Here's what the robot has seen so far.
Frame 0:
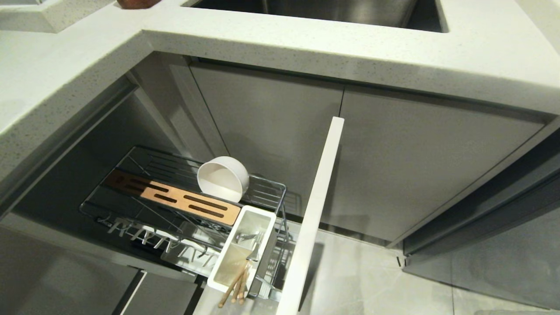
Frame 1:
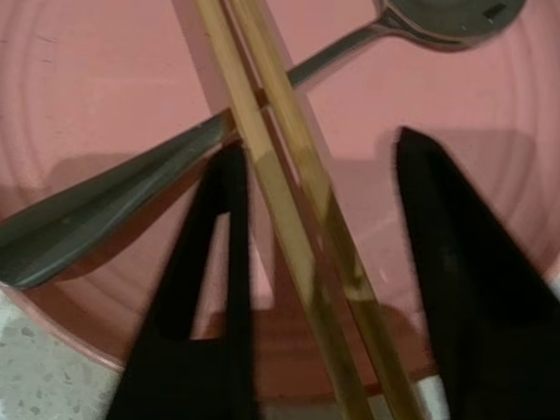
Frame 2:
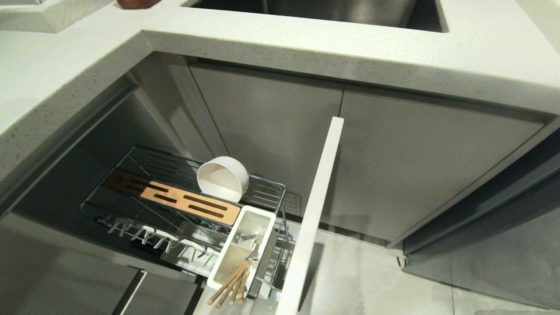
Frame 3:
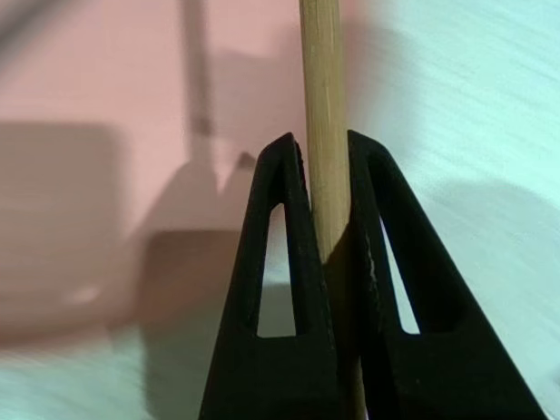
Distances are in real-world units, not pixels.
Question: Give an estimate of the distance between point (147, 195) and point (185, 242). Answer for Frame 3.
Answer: 1.8cm.

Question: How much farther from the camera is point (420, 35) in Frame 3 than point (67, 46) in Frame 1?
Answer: 2.8cm.

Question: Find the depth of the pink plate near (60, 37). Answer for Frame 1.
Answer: 18.4cm.

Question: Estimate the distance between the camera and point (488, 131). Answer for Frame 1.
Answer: 19.2cm.

